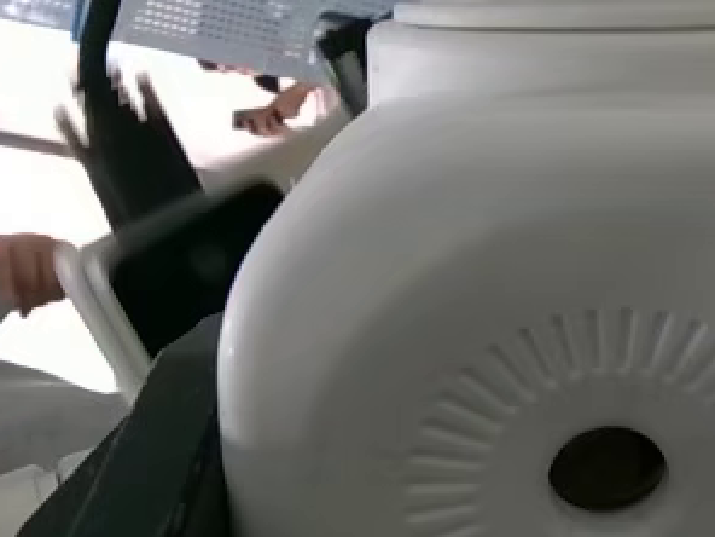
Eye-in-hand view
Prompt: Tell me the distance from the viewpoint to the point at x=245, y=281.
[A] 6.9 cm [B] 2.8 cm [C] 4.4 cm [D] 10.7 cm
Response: A

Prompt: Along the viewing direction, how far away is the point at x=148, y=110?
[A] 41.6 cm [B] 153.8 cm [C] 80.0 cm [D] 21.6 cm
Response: D

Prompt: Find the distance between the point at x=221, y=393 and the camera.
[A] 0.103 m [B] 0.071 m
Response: B

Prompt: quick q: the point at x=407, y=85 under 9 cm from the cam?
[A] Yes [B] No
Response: A

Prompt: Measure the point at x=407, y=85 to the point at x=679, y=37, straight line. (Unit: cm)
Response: 2.1 cm.

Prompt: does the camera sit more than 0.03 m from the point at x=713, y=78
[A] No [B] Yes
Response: B

